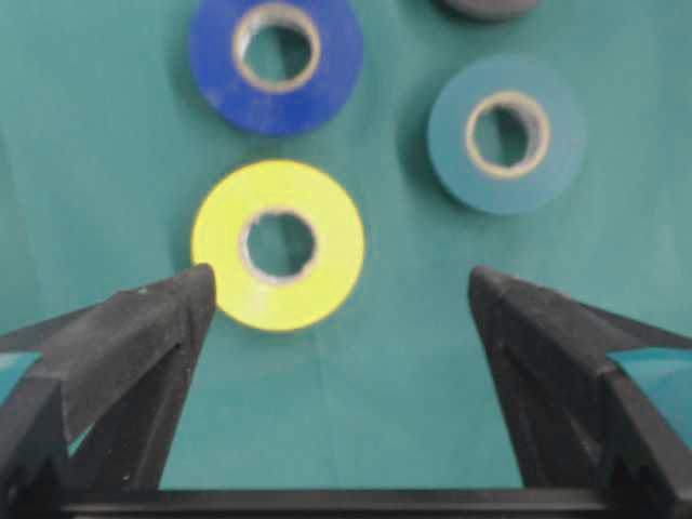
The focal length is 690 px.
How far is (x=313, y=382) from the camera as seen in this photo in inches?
12.81

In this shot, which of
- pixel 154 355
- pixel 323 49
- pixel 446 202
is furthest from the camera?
pixel 446 202

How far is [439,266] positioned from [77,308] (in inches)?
6.66

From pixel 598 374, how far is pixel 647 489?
17 mm

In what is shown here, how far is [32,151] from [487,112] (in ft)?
0.68

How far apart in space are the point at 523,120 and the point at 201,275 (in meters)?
0.21

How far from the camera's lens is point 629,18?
1.063 feet

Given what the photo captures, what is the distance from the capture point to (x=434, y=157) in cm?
30.4

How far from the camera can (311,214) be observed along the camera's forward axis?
0.995ft

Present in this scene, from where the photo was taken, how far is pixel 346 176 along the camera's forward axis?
321 mm

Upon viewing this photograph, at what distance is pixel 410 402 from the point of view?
1.079 ft

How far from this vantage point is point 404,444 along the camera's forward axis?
0.33 meters

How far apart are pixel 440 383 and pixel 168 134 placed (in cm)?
17.2

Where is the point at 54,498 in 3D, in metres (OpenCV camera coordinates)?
(-0.036, 0.031, 0.087)

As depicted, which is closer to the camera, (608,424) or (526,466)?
(608,424)

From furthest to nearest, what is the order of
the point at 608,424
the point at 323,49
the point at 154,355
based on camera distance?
the point at 323,49, the point at 154,355, the point at 608,424

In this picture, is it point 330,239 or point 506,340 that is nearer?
point 506,340

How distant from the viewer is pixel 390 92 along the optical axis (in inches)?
12.59

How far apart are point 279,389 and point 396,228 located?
0.09 metres

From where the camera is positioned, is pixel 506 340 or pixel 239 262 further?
pixel 239 262

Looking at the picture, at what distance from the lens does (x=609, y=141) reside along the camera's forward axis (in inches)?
12.86

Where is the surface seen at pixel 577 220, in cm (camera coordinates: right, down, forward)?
(11.5, -1.7, 32.8)

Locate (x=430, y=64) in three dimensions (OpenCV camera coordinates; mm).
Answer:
(44, -89, 320)
